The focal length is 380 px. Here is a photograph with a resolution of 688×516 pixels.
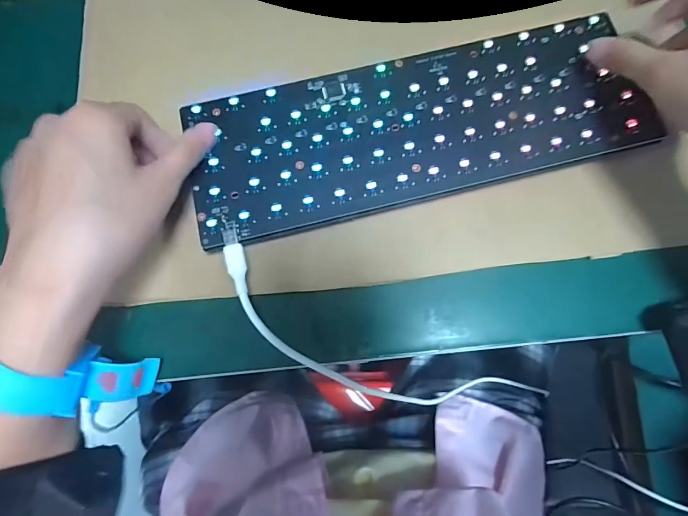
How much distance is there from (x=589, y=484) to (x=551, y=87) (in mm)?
555

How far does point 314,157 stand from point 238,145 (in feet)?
0.15

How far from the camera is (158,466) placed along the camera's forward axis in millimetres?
394

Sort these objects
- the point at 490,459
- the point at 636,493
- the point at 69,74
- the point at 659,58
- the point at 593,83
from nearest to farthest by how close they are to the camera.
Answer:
1. the point at 659,58
2. the point at 593,83
3. the point at 69,74
4. the point at 490,459
5. the point at 636,493

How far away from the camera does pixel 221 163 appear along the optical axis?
0.23 m

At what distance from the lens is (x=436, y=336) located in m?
0.23

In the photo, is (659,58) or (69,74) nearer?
(659,58)

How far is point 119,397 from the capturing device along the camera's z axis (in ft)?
0.64

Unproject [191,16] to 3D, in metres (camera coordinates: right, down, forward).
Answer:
(-0.106, -0.168, 0.264)

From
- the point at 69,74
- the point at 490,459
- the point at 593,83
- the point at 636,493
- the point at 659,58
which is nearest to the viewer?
the point at 659,58

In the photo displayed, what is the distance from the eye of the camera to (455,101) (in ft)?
0.77

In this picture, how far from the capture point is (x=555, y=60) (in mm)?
240

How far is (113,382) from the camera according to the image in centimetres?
19.2

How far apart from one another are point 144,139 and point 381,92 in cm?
14.5

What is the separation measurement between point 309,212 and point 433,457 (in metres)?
0.27

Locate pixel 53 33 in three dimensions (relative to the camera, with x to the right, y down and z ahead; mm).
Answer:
(-211, -163, 276)

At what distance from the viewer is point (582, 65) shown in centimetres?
23.9

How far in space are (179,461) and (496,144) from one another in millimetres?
399

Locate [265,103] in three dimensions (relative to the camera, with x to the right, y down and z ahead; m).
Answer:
(-0.049, -0.097, 0.237)

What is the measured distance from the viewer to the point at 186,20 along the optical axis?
26.3 centimetres

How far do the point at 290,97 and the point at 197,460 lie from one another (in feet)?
1.12

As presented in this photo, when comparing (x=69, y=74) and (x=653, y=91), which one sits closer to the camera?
(x=653, y=91)

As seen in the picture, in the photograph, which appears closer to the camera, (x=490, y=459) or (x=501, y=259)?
(x=501, y=259)
